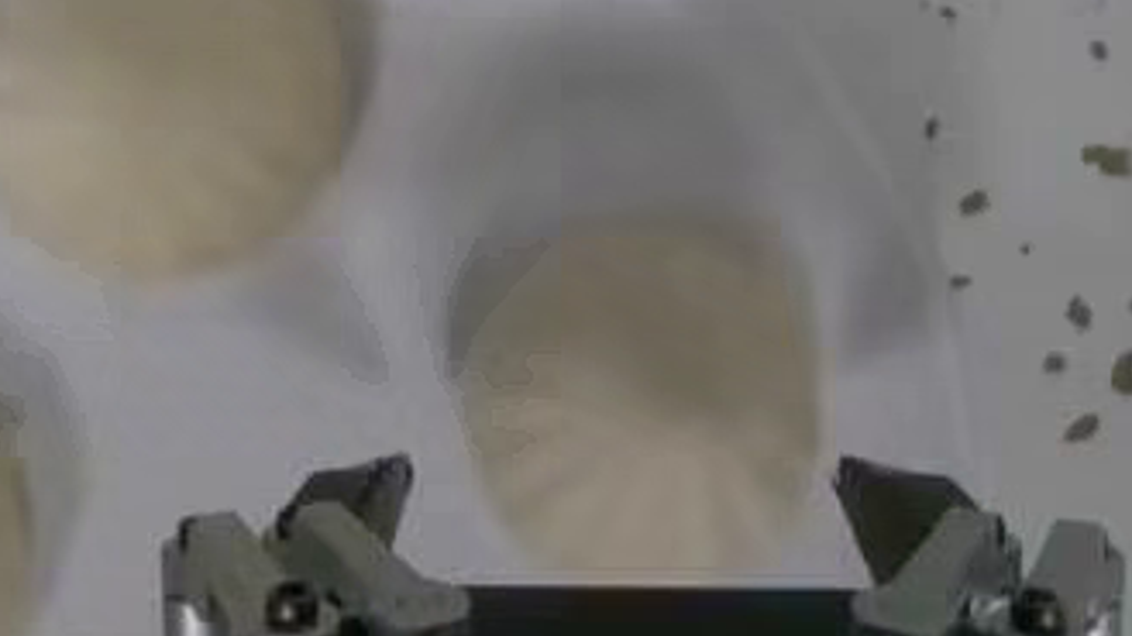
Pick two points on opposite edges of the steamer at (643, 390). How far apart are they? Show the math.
Real size ≈ 8.7 cm
Edges: (455, 390), (820, 390)
Apparent size = 820 − 455 = 365 px
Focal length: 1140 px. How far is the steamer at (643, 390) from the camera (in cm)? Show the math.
Depth = focal length × real size / apparent size = 1140 × 8.7 / 365 = 27.2 cm
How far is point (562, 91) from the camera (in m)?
0.27
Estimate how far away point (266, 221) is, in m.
0.26
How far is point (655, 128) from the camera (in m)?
0.27
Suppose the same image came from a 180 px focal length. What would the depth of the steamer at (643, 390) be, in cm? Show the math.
Depth = focal length × real size / apparent size = 180 × 8.7 / 365 = 4.3 cm
